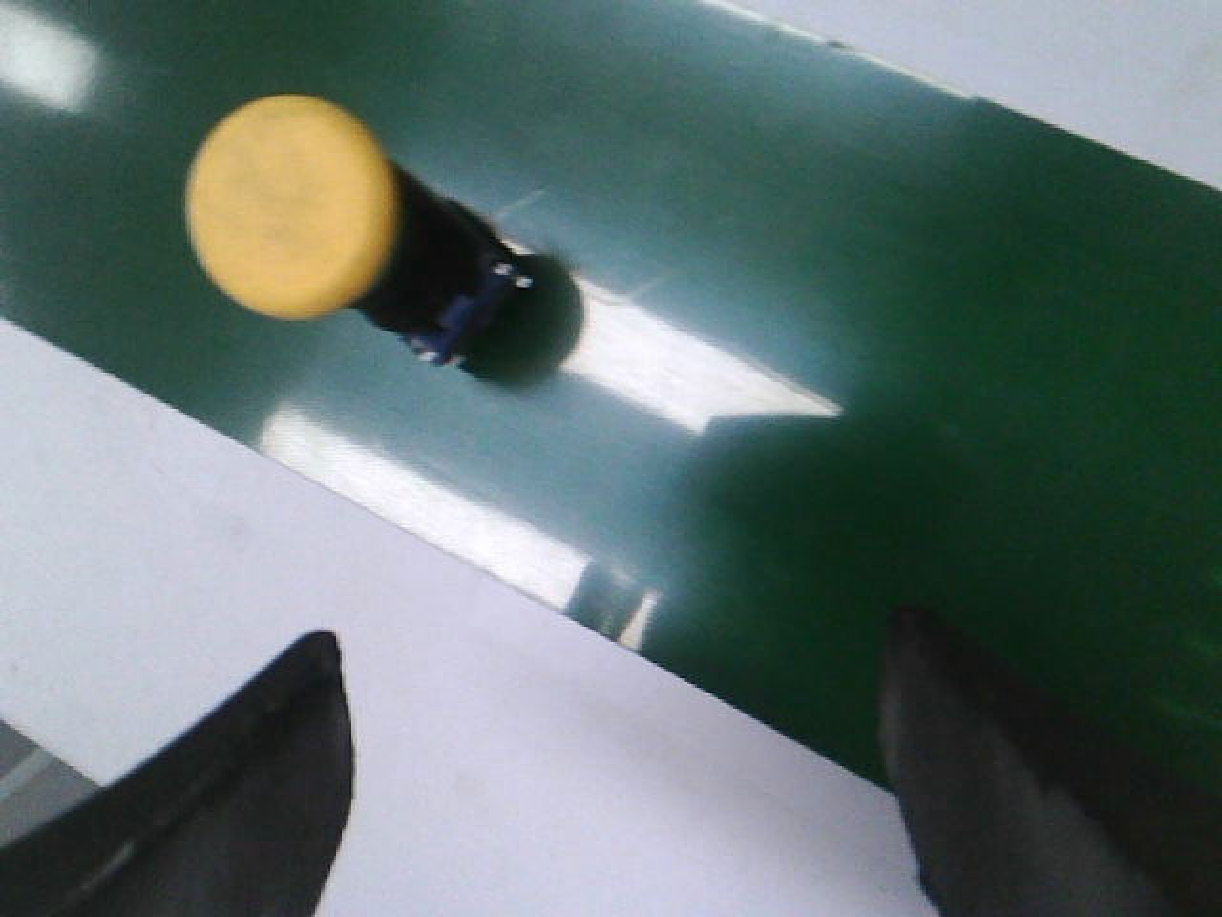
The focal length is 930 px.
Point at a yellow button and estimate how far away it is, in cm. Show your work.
Position in the image: (294, 218)
Edge pixels: (294, 96), (294, 318)
Apparent size = 318 - 96 = 222 px
Real size ≈ 3.4 cm
Depth = focal length × real size / apparent size = 930 × 3.4 / 222 = 14.2 cm
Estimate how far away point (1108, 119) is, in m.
0.256
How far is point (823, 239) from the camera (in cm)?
20.9
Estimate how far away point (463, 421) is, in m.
0.225
